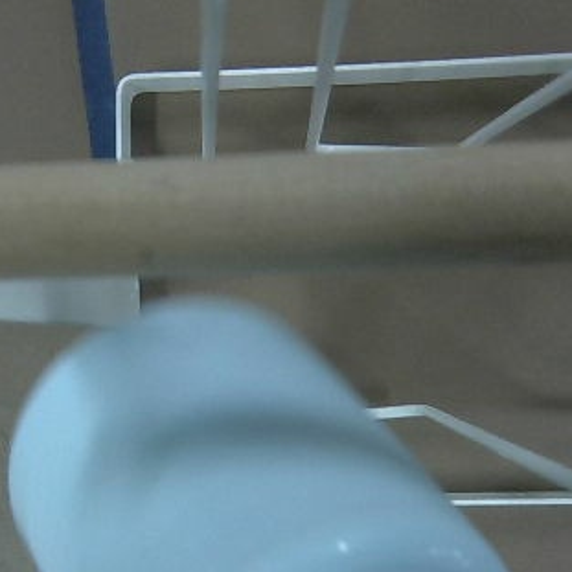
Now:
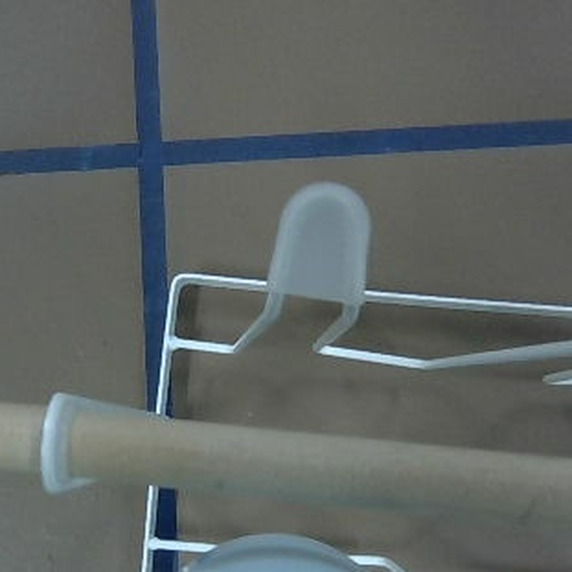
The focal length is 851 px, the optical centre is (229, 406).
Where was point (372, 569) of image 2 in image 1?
[404, 423]
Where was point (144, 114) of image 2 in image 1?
out of view
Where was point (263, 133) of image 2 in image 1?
out of view
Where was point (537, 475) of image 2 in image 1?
out of view
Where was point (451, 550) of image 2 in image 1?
[502, 389]
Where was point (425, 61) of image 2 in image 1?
out of view
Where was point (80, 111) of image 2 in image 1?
out of view
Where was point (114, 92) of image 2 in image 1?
out of view
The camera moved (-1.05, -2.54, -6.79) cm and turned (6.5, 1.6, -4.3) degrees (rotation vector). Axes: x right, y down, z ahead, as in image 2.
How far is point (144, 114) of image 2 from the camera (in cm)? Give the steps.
In image 1: out of view, so can't triangulate
Depth ≈ 34.4 cm
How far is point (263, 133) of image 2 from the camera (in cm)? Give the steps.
In image 1: out of view, so can't triangulate
Depth ≈ 34.1 cm
